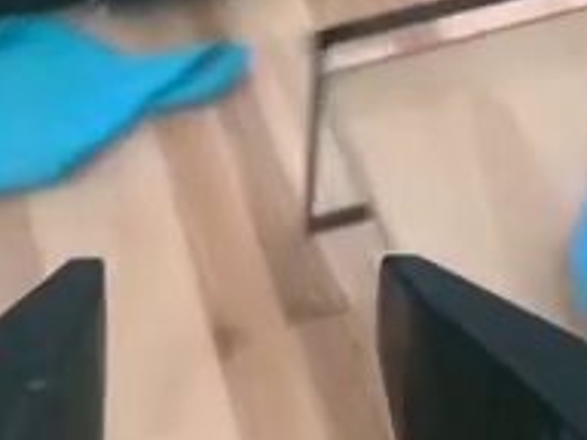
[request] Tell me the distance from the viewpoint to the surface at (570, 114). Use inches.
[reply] ~19.3 inches.
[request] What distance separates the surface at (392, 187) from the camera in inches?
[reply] ~18.3 inches.
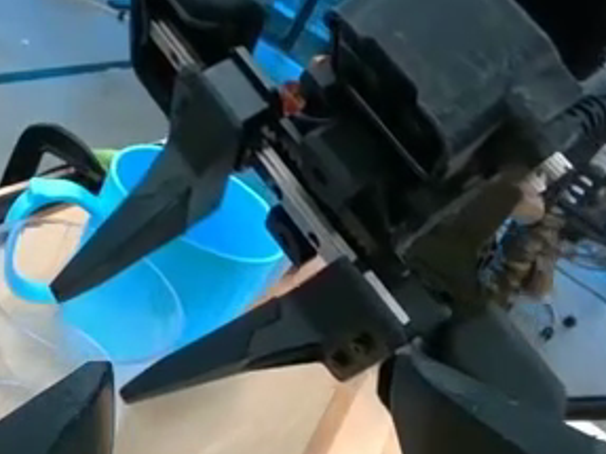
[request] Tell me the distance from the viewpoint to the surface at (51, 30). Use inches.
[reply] ~156.1 inches.
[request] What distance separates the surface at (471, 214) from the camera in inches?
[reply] ~8.4 inches.
